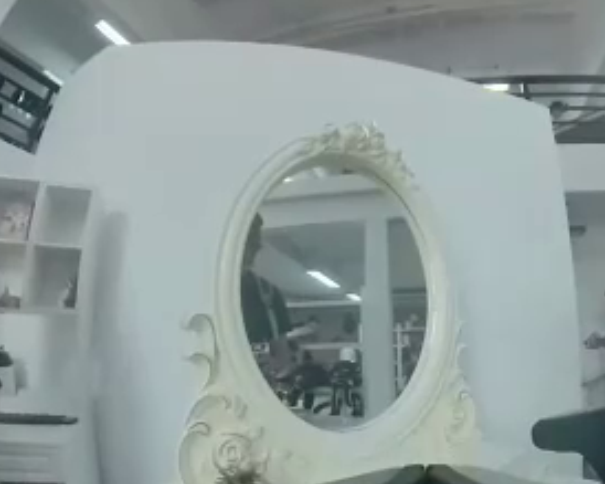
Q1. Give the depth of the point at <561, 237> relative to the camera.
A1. 36.6 inches.

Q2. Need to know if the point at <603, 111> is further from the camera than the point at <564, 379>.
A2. Yep.

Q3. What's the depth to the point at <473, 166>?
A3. 42.2 inches.

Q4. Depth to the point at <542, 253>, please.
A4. 36.1 inches.

